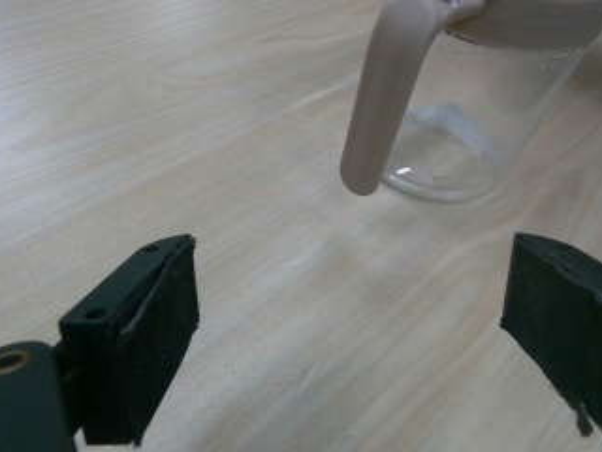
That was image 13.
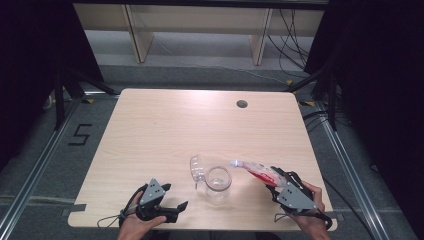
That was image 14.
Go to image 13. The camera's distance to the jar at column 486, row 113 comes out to 0.152 meters.
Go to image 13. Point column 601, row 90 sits 0.269 meters from the camera.
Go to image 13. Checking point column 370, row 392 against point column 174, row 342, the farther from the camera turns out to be point column 370, row 392.
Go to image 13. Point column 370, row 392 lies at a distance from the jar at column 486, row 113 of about 0.110 meters.
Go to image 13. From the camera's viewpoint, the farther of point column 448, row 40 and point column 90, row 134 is point column 90, row 134.
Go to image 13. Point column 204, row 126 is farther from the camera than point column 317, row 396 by 0.081 meters.
